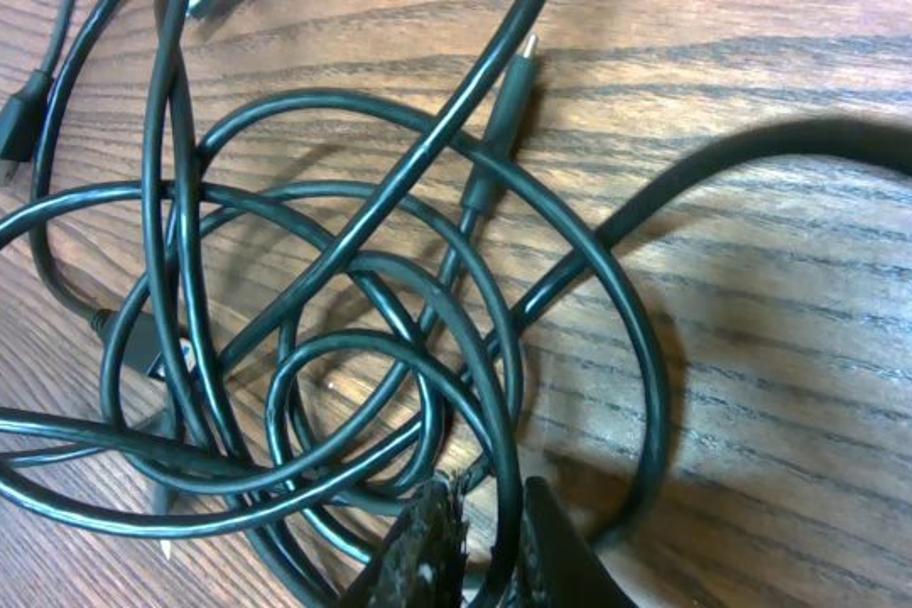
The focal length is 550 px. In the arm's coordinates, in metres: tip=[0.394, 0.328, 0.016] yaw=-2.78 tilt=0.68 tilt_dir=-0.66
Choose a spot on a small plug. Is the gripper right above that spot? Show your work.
Small plug: at (14, 134)
Where the gripper would land: (540, 480)
Error right in the picture ≈ -0.212 m
Error up in the picture ≈ 0.113 m
Picture right, in the arm's axes = (cos(yaw), sin(yaw)) = (cos(-2.78), sin(-2.78)) = (-0.935, -0.354)
Picture up, in the arm's axes = (-sin(yaw), cos(yaw)) = (0.354, -0.935)
Move = error right × picture right + error up × picture up = -0.212 × (-0.935, -0.354) + 0.113 × (0.354, -0.935) = (0.238, -0.031) m
Goal = tip + move = (0.394, 0.328) + (0.238, -0.031) = (0.632, 0.297) m
Distance to move = √(0.238² + (-0.031)²) = 0.240 m
Lined up (within 0.02 m)? 0.240 ≥ 0.02, so no
